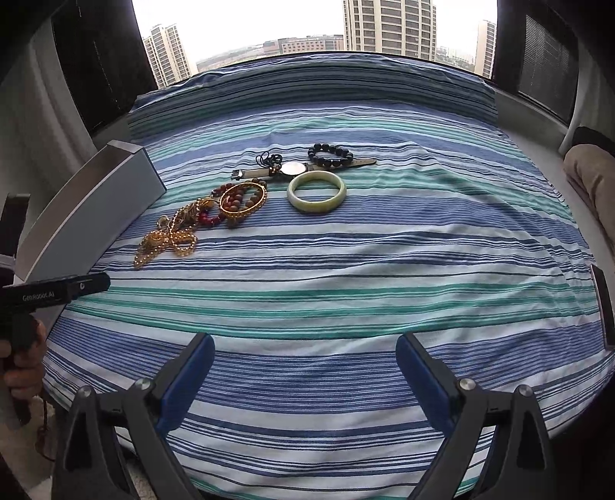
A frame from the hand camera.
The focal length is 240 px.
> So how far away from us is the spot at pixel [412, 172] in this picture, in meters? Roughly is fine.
~0.31 meters
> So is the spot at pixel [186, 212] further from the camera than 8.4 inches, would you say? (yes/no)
Yes
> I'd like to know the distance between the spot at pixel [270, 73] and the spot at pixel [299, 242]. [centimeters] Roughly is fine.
~53 centimeters
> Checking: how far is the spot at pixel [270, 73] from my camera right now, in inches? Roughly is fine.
~18 inches
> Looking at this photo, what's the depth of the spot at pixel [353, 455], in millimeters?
~137 millimeters
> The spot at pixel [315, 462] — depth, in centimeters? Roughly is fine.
~14 centimeters
